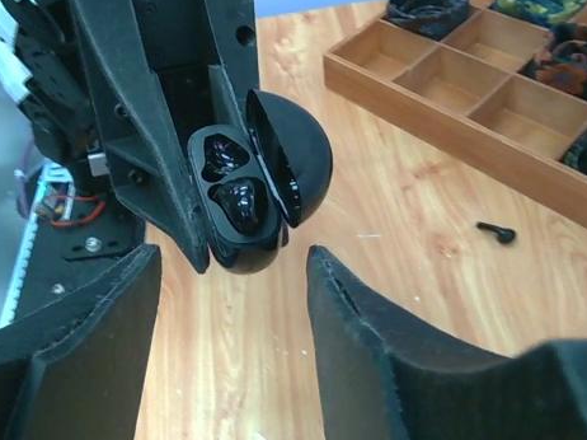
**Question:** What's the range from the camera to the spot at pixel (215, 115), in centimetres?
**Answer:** 19 cm

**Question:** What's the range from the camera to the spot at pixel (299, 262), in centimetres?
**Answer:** 45 cm

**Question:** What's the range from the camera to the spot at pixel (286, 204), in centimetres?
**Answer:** 14 cm

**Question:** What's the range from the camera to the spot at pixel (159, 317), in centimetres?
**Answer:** 42 cm

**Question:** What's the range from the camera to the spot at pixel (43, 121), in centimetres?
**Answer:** 39 cm

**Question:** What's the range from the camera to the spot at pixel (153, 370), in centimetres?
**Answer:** 40 cm

